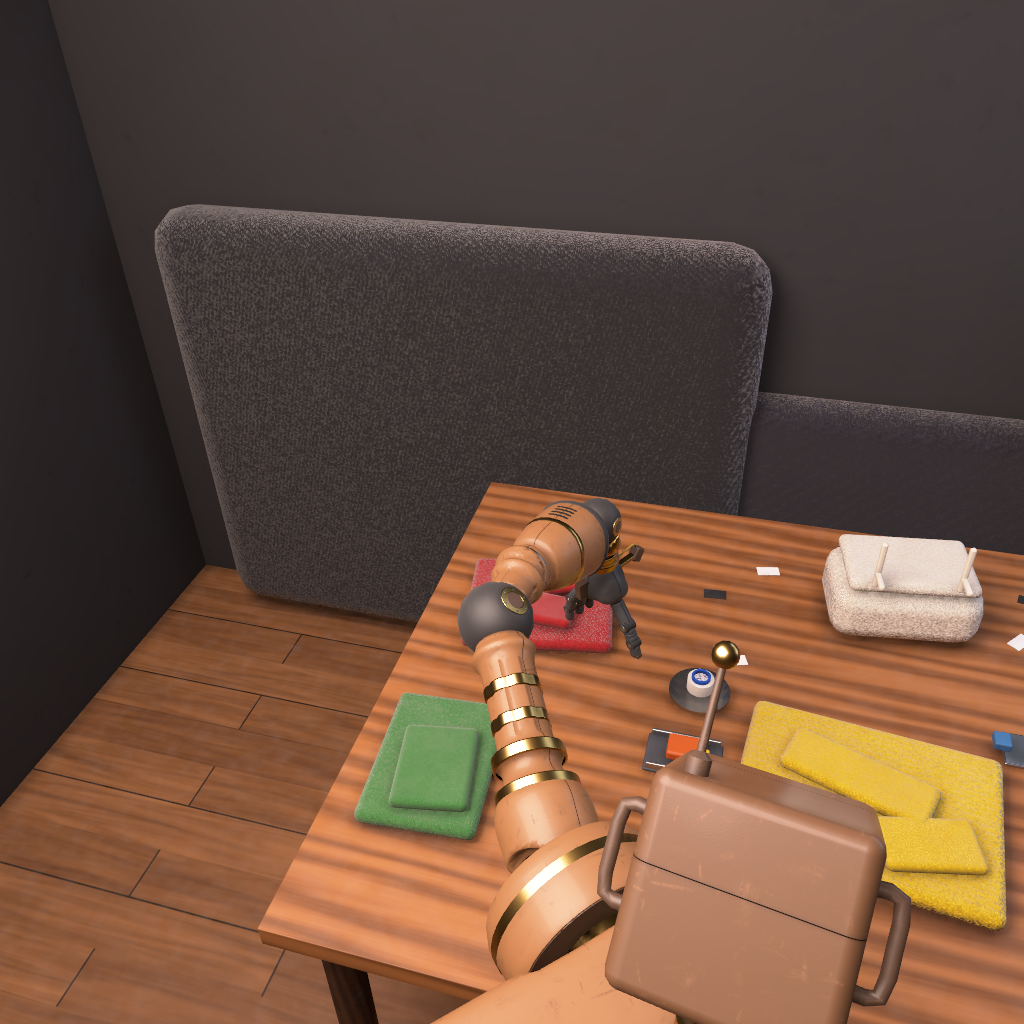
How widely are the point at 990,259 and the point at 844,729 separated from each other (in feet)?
3.706

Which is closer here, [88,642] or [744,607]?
[744,607]

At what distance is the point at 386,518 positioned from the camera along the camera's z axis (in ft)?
9.266

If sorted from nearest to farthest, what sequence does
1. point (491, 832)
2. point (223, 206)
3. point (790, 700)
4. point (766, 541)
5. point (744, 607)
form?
point (491, 832)
point (790, 700)
point (744, 607)
point (766, 541)
point (223, 206)

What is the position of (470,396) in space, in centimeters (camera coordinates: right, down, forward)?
(-11.0, -30.6, 249.0)

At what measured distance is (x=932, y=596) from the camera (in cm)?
190.2

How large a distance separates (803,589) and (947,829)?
2.206ft

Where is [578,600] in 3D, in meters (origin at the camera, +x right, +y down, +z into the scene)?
(0.118, 0.156, 1.661)

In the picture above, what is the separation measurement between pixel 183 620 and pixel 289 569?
443mm

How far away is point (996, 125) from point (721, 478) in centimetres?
98.2

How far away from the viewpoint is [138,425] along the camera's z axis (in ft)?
9.643

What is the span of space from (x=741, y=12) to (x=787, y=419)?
936 millimetres

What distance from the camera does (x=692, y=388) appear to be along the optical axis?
2.300 metres

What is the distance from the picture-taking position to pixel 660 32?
2.023m

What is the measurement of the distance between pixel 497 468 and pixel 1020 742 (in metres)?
1.416

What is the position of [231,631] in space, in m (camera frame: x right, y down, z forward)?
(-0.937, 0.399, 3.138)

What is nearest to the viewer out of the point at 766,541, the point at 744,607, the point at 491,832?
the point at 491,832

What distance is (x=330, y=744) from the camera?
8.984 feet

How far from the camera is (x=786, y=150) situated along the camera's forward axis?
2090 millimetres

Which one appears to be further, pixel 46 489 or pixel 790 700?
pixel 46 489

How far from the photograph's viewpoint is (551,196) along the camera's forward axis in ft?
7.527

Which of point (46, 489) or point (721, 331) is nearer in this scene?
point (721, 331)

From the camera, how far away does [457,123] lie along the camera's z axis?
2.254m
